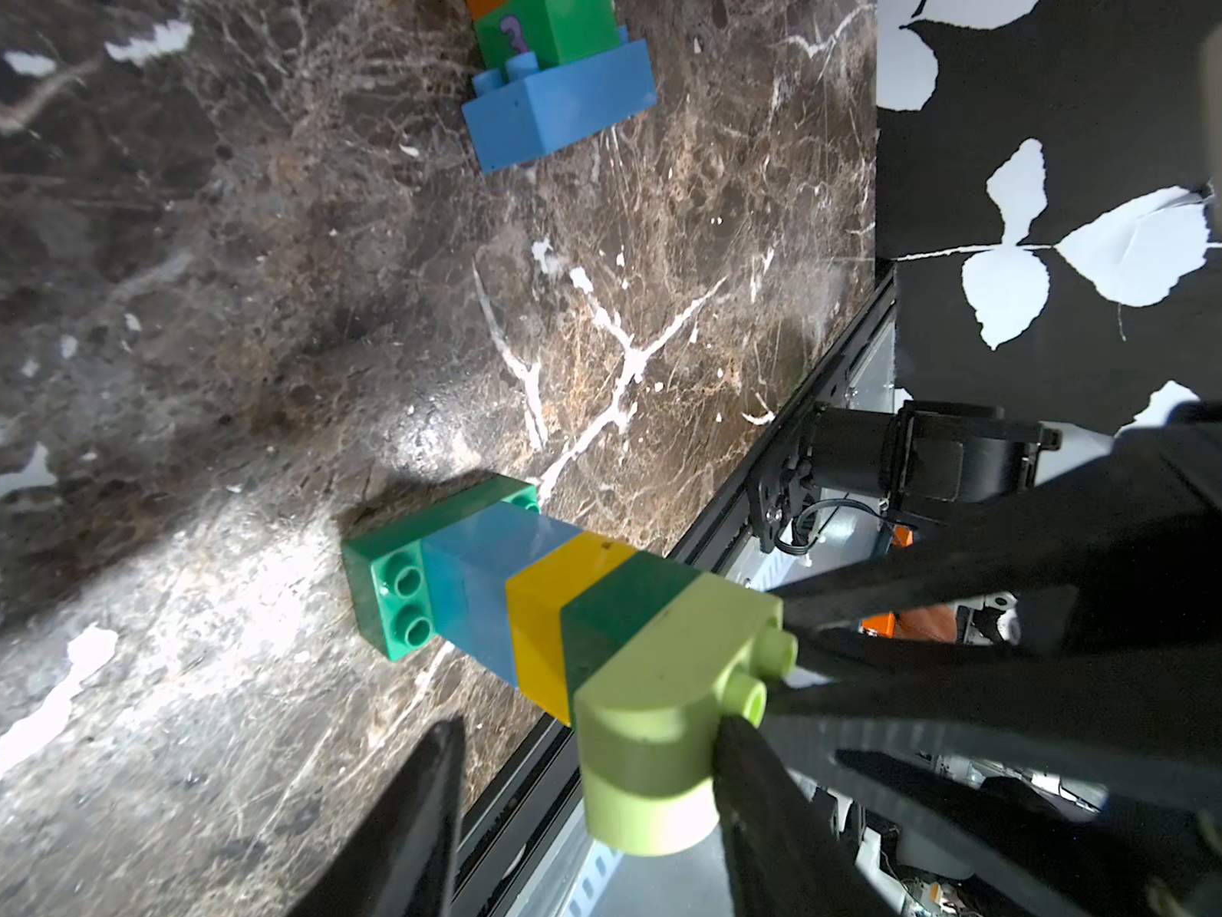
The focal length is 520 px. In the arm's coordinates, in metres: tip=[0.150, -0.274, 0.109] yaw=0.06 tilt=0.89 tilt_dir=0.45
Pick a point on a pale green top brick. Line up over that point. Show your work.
Pale green top brick: at (654, 717)
Going straight down, the gripper lands at: (582, 738)
Gap right in the picture ≈ 0.004 m
Gap up in the picture ≈ 0.009 m
Picture right, in the arm's axes = (cos(yaw), sin(yaw)) = (cos(0.06), sin(0.06)) = (0.998, 0.060)
Picture up, in the arm's axes = (-sin(yaw), cos(yaw)) = (-0.060, 0.998)
Move = gap right * picture right + gap up * picture up = 0.004 * (0.998, 0.060) + 0.009 * (-0.060, 0.998) = (0.003, 0.009) m
New position = tip + move = (0.150, -0.274) + (0.003, 0.009) = (0.153, -0.265) m
Distance to move = sqrt(0.003^2 + 0.009^2) = 0.009 m
Already lined up (within 0.02 m)? 0.009 < 0.02, so yes
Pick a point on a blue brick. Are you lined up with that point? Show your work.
Blue brick: at (559, 103)
Going straight down, the gripper lands at: (582, 738)
Gap right in the picture ≈ 0.058 m, ignoring height (the point only appears left of the landing spot because of the viewpoint)
Gap up in the picture ≈ 0.136 m
Picture right, in the arm's axes = (cos(yaw), sin(yaw)) = (cos(0.06), sin(0.06)) = (0.998, 0.060)
Picture up, in the arm's axes = (-sin(yaw), cos(yaw)) = (-0.060, 0.998)
Move = gap right * picture right + gap up * picture up = 0.058 * (0.998, 0.060) + 0.136 * (-0.060, 0.998) = (0.050, 0.139) m
New position = tip + move = (0.150, -0.274) + (0.050, 0.139) = (0.200, -0.135) m
Distance to move = sqrt(0.050^2 + 0.139^2) = 0.148 m
Lined up (within 0.02 m)? 0.148 >= 0.02, so no
